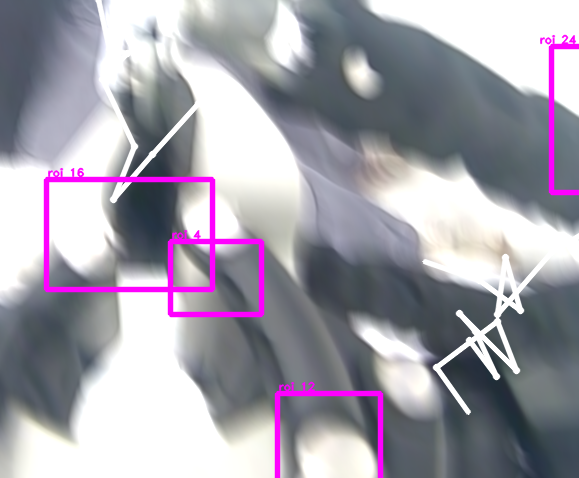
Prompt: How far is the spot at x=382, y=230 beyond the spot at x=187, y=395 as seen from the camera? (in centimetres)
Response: 82.6 centimetres.

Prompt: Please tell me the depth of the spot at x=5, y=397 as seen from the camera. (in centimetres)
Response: 6.3 centimetres.

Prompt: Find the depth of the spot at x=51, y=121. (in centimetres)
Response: 75.4 centimetres.

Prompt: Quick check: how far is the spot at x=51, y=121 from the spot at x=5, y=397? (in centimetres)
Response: 79.0 centimetres.

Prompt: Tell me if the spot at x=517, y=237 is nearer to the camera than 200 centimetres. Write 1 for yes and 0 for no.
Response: 1

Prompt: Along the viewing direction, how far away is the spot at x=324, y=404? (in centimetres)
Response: 7.1 centimetres.

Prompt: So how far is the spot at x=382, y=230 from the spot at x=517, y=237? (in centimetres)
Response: 27.1 centimetres.

